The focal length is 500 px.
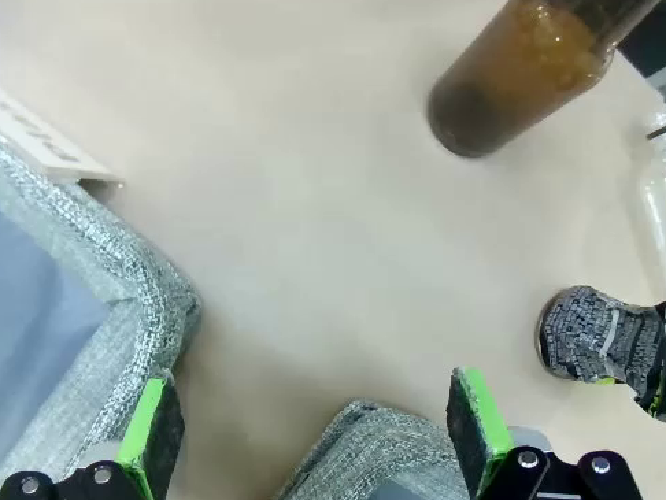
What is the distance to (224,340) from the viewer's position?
0.805 ft

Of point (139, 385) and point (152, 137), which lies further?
point (152, 137)

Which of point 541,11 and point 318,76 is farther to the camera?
point 318,76

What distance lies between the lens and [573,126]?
0.310 meters

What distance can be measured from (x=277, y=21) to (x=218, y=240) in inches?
5.44

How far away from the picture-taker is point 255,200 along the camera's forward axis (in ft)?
0.849

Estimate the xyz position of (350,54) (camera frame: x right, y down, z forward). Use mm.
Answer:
(11, -118, 283)

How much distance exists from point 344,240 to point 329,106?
3.06 inches

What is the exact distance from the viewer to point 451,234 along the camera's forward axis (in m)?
0.279

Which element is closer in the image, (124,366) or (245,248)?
(124,366)

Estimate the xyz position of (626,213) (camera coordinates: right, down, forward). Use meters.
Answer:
(0.209, -0.026, 0.310)

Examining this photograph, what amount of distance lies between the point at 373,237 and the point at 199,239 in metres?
0.093

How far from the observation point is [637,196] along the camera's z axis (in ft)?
1.031

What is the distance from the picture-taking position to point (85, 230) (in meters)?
0.144

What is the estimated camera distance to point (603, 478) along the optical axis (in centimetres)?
8.9

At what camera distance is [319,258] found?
0.261 m

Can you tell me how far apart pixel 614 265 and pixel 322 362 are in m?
0.209

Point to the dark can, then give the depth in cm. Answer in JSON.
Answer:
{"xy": [629, 341], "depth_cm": 20.9}
